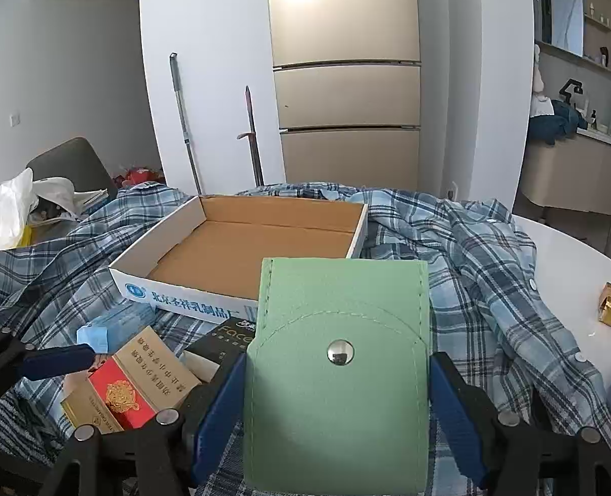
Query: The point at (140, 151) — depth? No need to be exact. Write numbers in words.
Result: three hundred eight centimetres
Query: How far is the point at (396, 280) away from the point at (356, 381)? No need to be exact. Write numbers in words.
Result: four centimetres
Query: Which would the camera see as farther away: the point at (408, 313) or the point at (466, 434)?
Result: the point at (408, 313)
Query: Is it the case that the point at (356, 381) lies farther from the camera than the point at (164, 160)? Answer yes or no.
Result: no
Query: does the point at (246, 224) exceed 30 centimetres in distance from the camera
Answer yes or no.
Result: yes
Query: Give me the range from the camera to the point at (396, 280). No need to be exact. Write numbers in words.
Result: twelve centimetres
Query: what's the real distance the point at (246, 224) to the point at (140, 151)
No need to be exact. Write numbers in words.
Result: three hundred forty centimetres
